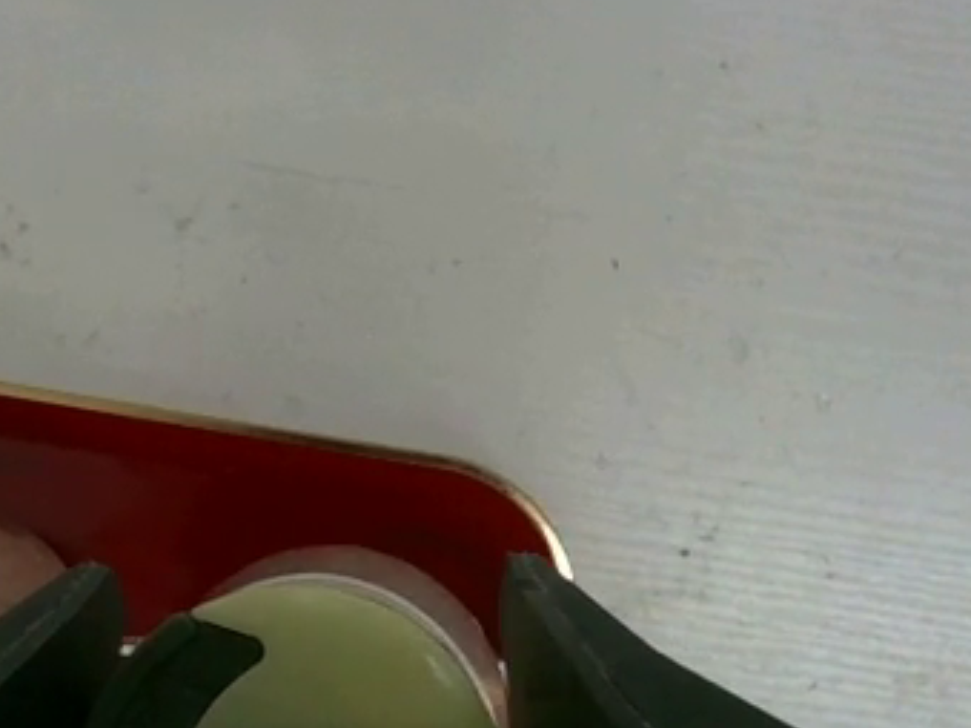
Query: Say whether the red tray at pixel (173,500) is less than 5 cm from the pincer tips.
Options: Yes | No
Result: No
